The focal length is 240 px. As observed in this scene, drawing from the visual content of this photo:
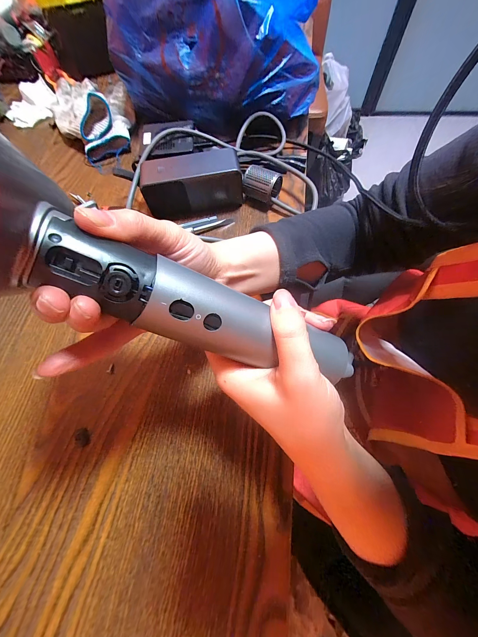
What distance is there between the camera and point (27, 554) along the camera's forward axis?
0.630ft

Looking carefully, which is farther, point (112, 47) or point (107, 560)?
point (112, 47)

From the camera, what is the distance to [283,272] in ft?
0.701

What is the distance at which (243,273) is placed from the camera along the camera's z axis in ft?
0.646

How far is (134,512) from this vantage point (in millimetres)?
202

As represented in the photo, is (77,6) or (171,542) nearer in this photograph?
(171,542)

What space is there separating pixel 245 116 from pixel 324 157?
92.1 centimetres

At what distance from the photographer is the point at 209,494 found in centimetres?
20.7

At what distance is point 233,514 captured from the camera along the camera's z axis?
20.1 centimetres

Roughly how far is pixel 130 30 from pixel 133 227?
0.395 m

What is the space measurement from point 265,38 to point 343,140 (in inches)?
45.98

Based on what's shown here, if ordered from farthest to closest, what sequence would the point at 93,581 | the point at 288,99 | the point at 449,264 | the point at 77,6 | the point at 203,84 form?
the point at 77,6 > the point at 288,99 > the point at 203,84 > the point at 93,581 > the point at 449,264

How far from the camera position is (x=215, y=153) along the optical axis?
0.307 m

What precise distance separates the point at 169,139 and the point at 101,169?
5.45 inches

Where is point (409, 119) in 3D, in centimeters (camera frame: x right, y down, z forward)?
(101.2, -118.3, 140.8)

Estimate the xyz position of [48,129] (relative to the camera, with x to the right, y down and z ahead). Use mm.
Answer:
(-349, -347, 436)

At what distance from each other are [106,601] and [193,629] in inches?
2.70

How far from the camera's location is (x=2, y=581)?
7.30 inches

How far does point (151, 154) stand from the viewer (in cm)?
32.1

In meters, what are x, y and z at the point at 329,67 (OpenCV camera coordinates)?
(0.427, -1.179, 1.113)

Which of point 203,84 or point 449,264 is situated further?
point 203,84

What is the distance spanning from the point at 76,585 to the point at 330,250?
1.176 feet

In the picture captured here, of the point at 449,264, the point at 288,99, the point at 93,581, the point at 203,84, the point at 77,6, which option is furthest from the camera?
the point at 77,6
